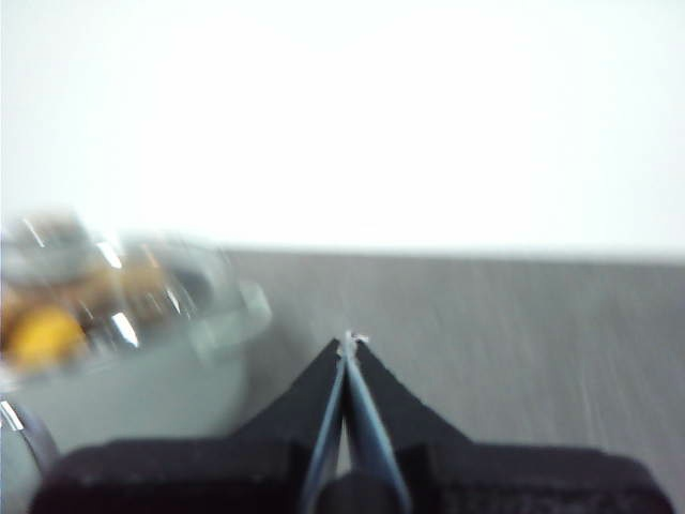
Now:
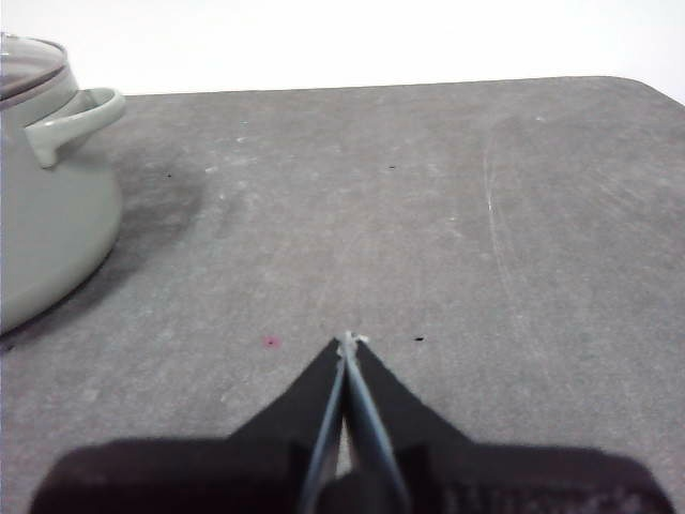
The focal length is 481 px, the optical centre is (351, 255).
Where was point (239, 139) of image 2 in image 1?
[340, 295]
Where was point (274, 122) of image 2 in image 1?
[373, 279]
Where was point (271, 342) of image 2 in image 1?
out of view
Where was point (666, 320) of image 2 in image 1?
out of view
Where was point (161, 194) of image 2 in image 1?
[272, 352]
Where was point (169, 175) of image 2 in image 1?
[280, 330]
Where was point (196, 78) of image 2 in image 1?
[307, 229]
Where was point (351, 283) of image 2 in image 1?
hidden
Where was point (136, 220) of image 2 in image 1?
[250, 378]
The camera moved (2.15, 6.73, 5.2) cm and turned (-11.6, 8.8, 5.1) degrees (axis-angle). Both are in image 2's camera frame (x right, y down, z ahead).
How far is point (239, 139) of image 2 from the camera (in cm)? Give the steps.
In image 1: (340, 295)
Lens distortion: small
With the camera's turn undone = (340, 295) rotated by (11.6, -8.8, -5.1) degrees = (264, 201)
Disparity in y = 201 - 139 = 62 px
Pixels from centre = 201 - 255 = -54 px
Depth = (focal length · move down - pixels from centre · move ahead) / disparity = (481 · 6.73 - (-54) · 5.2) / 62 = (3237.13 - (-280.8)) / 62 = 3517.93 / 62 = 56.7 cm
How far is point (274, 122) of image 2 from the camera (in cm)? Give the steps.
In image 1: (373, 279)
Lens distortion: small
With the camera's turn undone = (373, 279) rotated by (11.6, -8.8, -5.1) degrees = (296, 182)
Disparity in y = 182 - 122 = 60 px
Pixels from centre = 182 - 255 = -73 px
Depth = (focal length · move down - pixels from centre · move ahead) / disparity = (481 · 6.73 - (-73) · 5.2) / 60 = (3237.13 - (-379.6)) / 60 = 3616.73 / 60 = 60.3 cm
